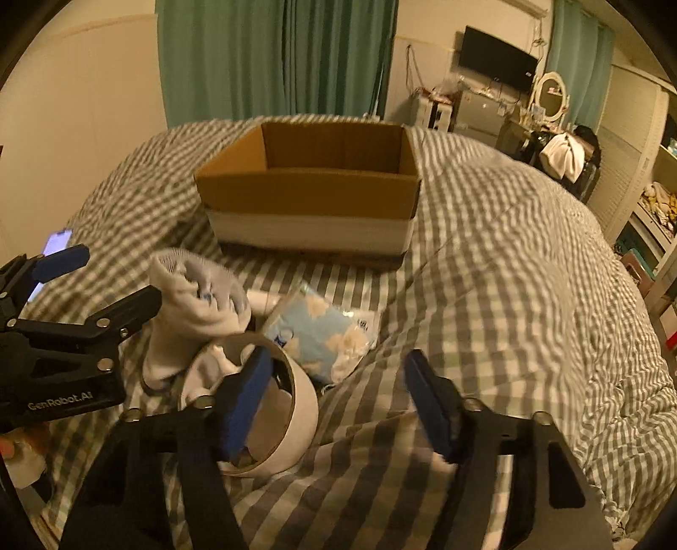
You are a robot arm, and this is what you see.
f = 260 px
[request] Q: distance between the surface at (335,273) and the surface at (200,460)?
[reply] About 23.7 cm.
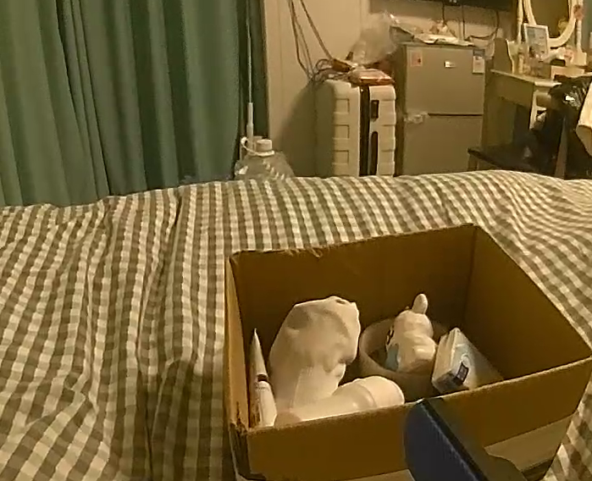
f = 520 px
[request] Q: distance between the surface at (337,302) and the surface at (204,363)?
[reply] About 13.1 cm.
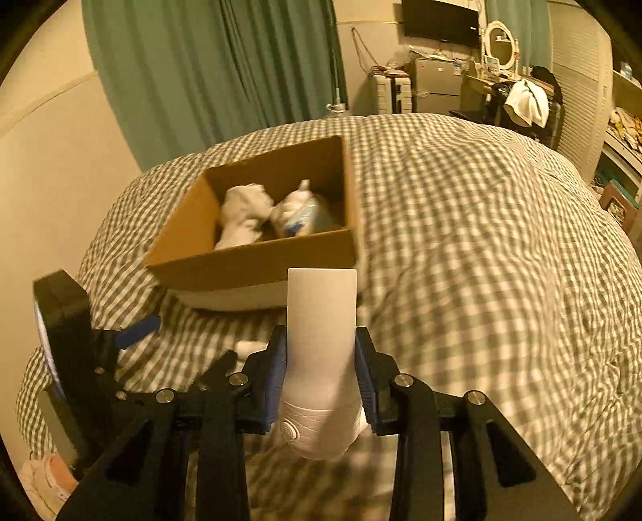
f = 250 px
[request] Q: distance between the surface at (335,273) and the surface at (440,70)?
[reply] About 221.0 cm.
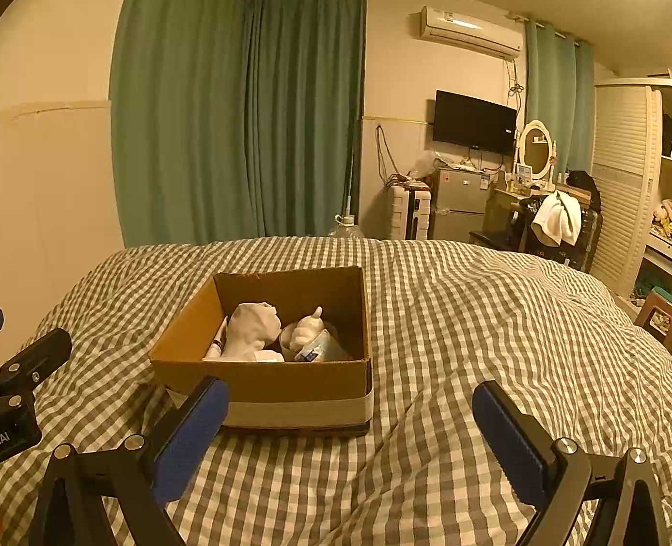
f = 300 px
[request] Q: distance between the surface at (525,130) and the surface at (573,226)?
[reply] About 151.3 cm.
